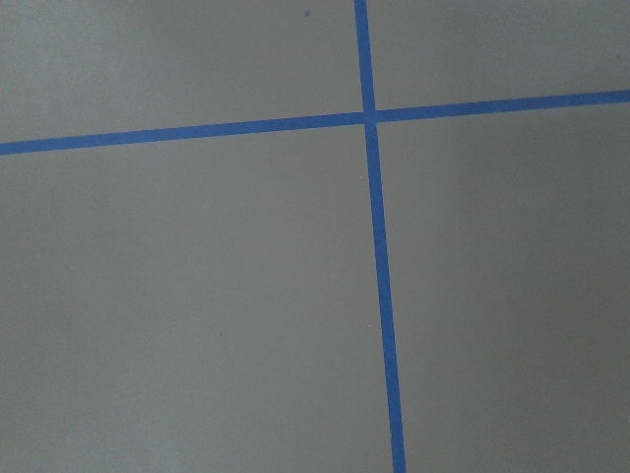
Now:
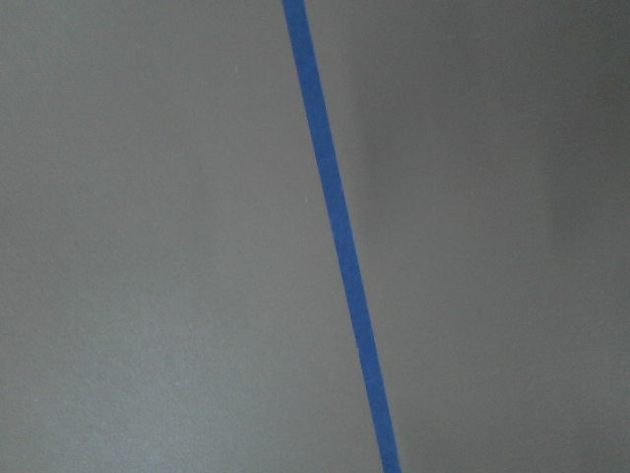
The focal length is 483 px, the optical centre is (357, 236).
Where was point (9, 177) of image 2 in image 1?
[184, 281]
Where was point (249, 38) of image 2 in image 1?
[356, 218]
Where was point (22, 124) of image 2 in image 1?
[201, 249]
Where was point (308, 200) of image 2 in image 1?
[378, 323]
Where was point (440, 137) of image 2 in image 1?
[468, 294]
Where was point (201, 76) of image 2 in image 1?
[322, 236]
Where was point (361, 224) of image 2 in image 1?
[411, 344]
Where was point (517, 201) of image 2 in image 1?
[515, 343]
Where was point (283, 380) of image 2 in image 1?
[340, 450]
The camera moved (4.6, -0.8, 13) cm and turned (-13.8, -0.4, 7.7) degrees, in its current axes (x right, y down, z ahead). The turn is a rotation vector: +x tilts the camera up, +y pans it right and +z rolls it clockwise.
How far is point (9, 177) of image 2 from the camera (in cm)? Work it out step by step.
Same point in image 1: (184, 281)
Lens distortion: small
With the camera's turn undone = (184, 281) rotated by (13.8, 0.4, -7.7) degrees = (187, 187)
Parallax in x = 187 - 9 = 178 px
Pixels from centre = 187 - 357 = -170 px
Depth = (focal length * move right - pixels from centre * move ahead) / parallax = (483 * 4.6 - (-170) * 13) / 178 = (2221.8 - (-2210)) / 178 = 4431.8 / 178 = 24.9 cm
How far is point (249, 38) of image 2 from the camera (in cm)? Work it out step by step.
Same point in image 1: (356, 218)
Lens distortion: small
With the camera's turn undone = (356, 218) rotated by (13.8, 0.4, -7.7) degrees = (349, 99)
Parallax in x = 349 - 249 = 100 px
Pixels from centre = 349 - 357 = -8 px
Depth = (focal length * move right - pixels from centre * move ahead) / parallax = (483 * 4.6 - (-8) * 13) / 100 = (2221.8 - (-104)) / 100 = 2325.8 / 100 = 23.3 cm
